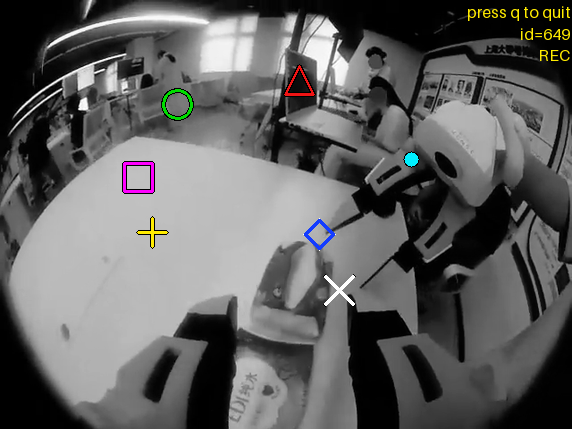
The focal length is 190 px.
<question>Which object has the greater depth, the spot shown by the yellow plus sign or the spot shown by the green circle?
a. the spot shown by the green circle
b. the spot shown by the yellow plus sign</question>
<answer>a</answer>
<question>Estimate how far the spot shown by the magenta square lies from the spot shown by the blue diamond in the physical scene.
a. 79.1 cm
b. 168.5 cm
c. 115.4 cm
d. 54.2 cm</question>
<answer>d</answer>
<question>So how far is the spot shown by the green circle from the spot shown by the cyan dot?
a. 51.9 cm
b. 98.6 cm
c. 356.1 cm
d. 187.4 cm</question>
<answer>c</answer>
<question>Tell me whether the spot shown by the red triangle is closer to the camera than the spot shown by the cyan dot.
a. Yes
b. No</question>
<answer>b</answer>
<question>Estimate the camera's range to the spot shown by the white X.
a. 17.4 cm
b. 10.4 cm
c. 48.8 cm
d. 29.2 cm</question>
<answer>d</answer>
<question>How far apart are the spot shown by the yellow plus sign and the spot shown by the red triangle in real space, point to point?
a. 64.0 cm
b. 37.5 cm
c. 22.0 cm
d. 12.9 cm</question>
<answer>a</answer>
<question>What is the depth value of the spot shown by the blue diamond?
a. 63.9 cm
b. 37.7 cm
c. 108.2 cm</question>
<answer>b</answer>
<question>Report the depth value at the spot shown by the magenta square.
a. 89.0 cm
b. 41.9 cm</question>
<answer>b</answer>
